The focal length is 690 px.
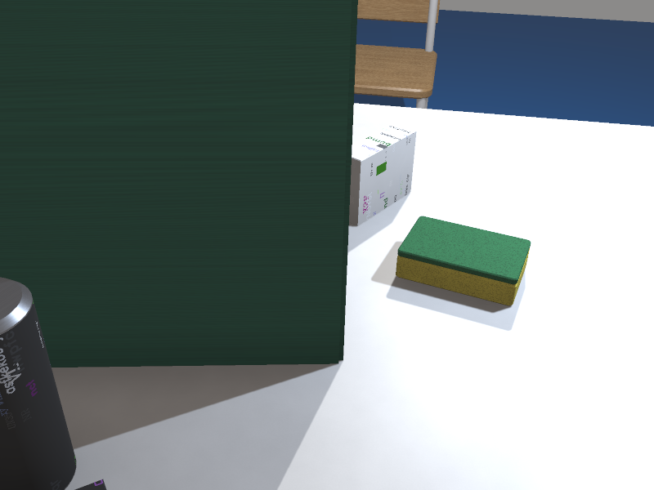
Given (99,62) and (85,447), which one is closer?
(99,62)

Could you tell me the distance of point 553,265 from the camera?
2.030 feet

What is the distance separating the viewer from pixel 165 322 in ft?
1.572

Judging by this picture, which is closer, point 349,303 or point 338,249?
point 338,249

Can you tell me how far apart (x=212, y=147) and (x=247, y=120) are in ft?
0.090

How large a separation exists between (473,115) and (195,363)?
567mm

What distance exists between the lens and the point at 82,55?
376 millimetres

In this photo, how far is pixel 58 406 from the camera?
38.8 cm

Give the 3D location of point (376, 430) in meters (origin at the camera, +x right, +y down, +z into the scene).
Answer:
(0.033, 0.122, 0.453)

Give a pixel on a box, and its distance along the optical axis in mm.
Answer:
(380, 171), 665 mm

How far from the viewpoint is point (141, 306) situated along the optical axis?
471mm

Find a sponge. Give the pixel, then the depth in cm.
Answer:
[463, 260], 57.3 cm

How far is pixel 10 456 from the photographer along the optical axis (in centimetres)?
36.8

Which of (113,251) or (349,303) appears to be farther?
(349,303)

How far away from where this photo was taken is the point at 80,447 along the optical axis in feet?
1.434

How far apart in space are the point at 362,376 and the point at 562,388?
0.142 metres

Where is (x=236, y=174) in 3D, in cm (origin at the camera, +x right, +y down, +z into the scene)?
(-5.5, -4.3, 41.9)

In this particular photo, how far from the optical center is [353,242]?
0.645 meters

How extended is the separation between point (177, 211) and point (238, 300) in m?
0.078
